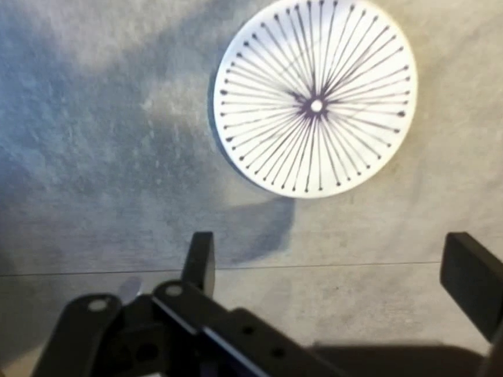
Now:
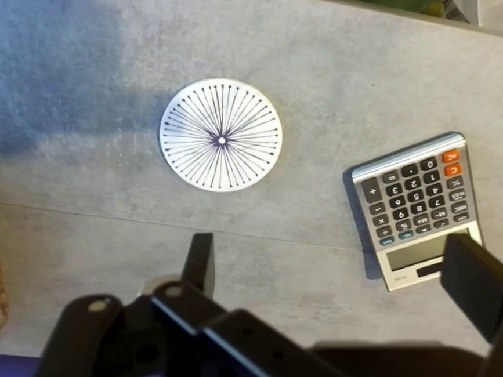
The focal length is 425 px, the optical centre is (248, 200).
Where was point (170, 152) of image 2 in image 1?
[234, 143]
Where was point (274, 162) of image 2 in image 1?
[407, 129]
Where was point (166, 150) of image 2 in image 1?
[227, 140]
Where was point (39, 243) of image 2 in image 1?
hidden
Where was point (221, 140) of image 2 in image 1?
[316, 104]
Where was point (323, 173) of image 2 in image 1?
[486, 137]
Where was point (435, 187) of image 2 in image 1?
out of view
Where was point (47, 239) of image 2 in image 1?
hidden
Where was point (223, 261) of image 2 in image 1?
[334, 311]
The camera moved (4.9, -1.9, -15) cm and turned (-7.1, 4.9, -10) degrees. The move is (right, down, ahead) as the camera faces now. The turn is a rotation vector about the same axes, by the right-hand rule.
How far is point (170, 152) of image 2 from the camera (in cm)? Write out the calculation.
In image 1: (234, 143)
Lens distortion: small
Without the rotation = (234, 143) rotated by (7.1, -4.9, 10) degrees = (212, 83)
Shift in y = 83 - 152 = -69 px
Pixels from centre = 83 - 200 = -117 px
Depth = (focal length * move down - pixels from centre * move ahead) / shift = (425 * (-1.9) - (-117) * (-15)) / (-69) = (-807.5 - 1755) / (-69) = -2562.5 / (-69) = 37.1 cm
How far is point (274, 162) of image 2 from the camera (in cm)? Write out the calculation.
In image 1: (407, 129)
Lens distortion: small
Without the rotation = (407, 129) rotated by (7.1, -4.9, 10) degrees = (385, 102)
Shift in x = 385 - 274 = 111 px
Pixels from centre = 385 - 248 = 137 px
Depth = (focal length * move right - pixels from centre * move ahead) / shift = (425 * 4.9 - 137 * (-15)) / 111 = (2082.5 - (-2055)) / 111 = 4137.5 / 111 = 37.3 cm
